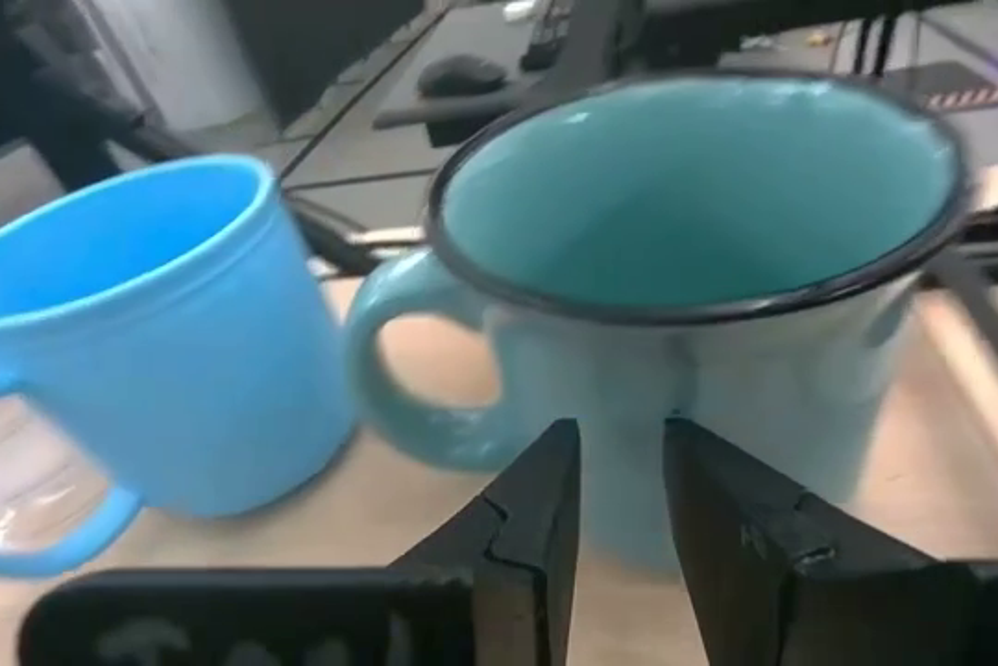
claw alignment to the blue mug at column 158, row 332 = Left: 10.6 centimetres, up: 0.7 centimetres
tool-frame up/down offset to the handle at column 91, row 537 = Down: 5.4 centimetres
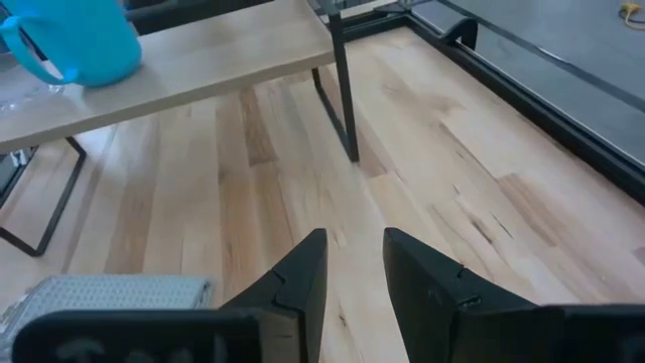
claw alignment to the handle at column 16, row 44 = Left: 25.7 centimetres, up: 6.8 centimetres
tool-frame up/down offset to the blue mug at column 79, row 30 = Up: 8.1 centimetres
